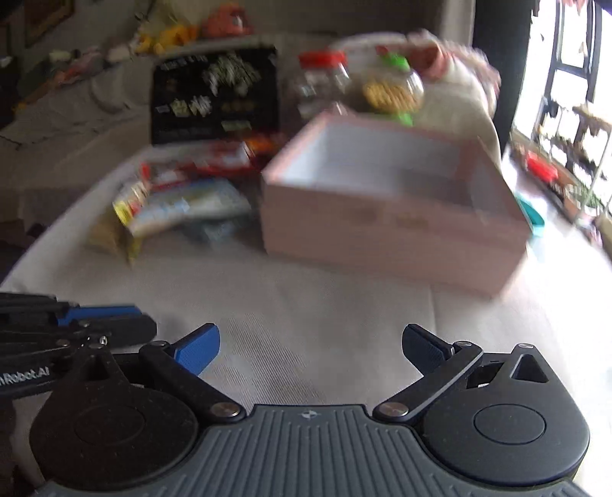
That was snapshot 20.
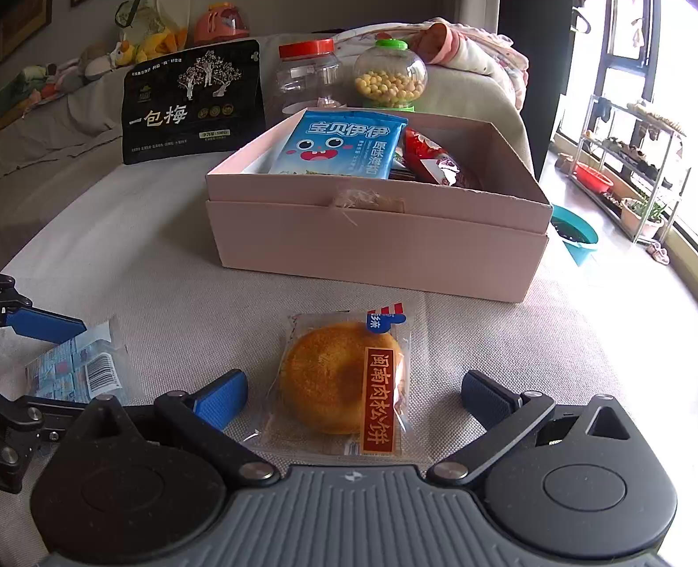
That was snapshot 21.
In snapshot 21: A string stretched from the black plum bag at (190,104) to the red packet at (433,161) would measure 37 centimetres.
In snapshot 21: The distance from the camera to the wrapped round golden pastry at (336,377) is 13 centimetres.
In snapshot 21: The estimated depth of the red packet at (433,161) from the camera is 24 centimetres.
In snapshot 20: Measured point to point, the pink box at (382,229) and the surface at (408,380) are 10 centimetres apart.
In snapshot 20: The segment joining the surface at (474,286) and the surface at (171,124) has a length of 50 centimetres.
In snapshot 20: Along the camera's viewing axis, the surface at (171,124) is 42 centimetres out.
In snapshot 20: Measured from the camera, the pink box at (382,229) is 19 centimetres away.
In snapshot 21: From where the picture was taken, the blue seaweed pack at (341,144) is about 23 centimetres away.
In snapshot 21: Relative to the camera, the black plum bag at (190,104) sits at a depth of 38 centimetres.
